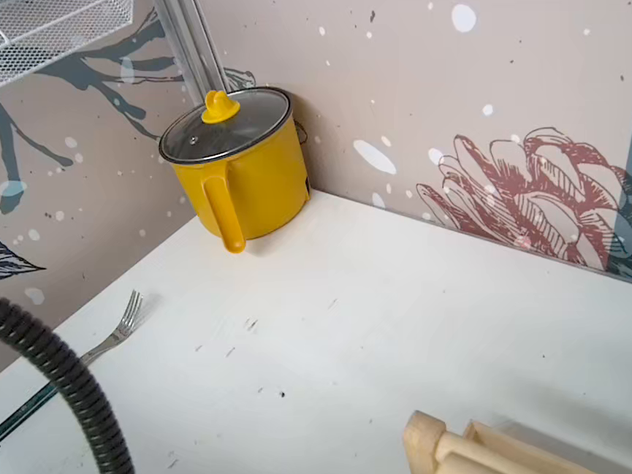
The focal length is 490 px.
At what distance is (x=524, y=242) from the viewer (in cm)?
53.8

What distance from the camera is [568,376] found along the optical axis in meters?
0.388

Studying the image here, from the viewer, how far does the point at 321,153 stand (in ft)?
2.263

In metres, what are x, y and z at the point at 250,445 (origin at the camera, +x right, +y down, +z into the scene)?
(-0.057, 0.170, 0.414)

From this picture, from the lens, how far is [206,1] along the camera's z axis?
67.9 cm

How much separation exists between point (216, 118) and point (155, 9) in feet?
0.650

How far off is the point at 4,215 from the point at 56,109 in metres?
0.137

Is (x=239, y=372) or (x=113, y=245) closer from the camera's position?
(x=239, y=372)

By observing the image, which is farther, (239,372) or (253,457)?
(239,372)

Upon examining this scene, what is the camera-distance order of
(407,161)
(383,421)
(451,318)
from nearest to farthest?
(383,421) < (451,318) < (407,161)

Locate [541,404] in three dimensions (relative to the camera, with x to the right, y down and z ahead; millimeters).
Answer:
(178, 124, 377)

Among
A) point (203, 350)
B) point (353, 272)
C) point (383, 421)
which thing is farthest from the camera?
point (353, 272)

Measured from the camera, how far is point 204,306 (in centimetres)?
56.9

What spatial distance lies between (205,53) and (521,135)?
0.454 metres

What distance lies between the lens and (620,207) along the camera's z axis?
1.475 feet

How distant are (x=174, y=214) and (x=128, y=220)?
7.4cm

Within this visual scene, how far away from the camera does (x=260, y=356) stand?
0.488 metres

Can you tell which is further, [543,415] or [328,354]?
[328,354]

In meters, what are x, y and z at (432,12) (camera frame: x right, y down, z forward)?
(0.110, -0.194, 0.479)

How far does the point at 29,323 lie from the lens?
0.435ft

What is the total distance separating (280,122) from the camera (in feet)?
1.924

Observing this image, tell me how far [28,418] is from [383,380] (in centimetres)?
37.1

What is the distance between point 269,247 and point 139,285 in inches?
6.78
